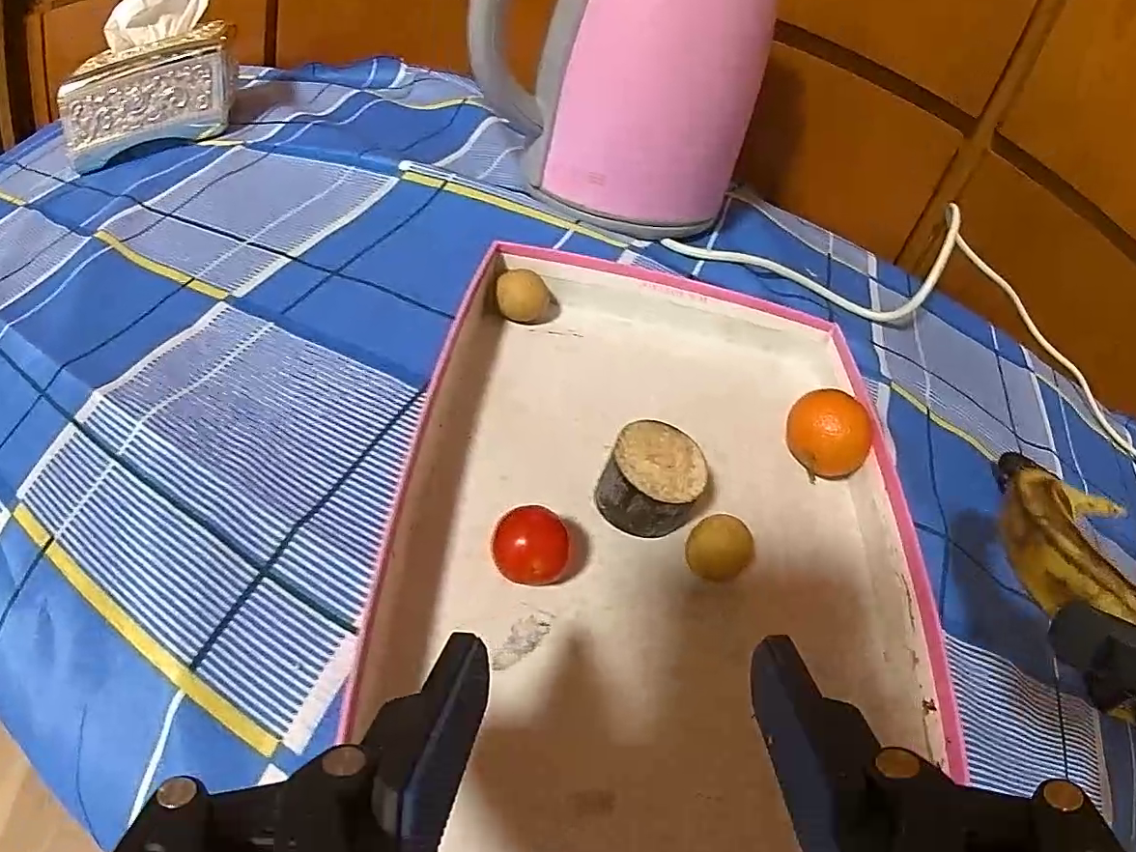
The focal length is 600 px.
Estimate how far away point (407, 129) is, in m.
0.411
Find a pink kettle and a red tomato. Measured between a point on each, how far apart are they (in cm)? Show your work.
Pink kettle: at (652, 48), depth: about 26.3 cm
Red tomato: at (531, 546), depth: about 18.2 cm
Gap in the image plane: about 26.5 cm
Depth gap = 26.3 - 18.2 = 8.1 cm
Distance = sqrt(gap in the image plane^2 + depth gap^2) = sqrt(26.5^2 + 8.1^2) = 27.7 cm
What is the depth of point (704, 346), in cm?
30.2
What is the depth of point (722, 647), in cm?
20.0
